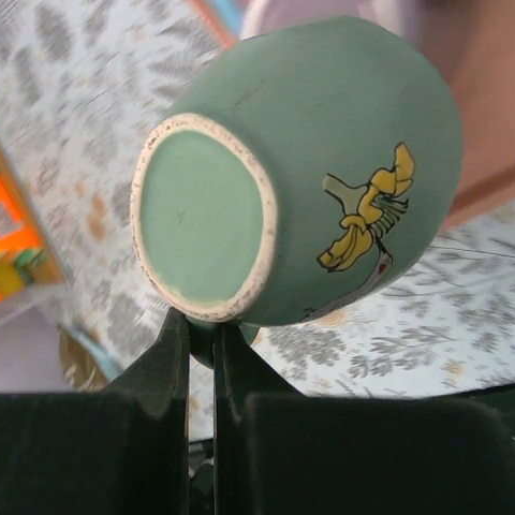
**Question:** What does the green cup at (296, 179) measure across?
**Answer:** Just about 3.3 inches.

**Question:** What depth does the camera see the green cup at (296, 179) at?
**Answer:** It's roughly 3.3 inches from the lens.

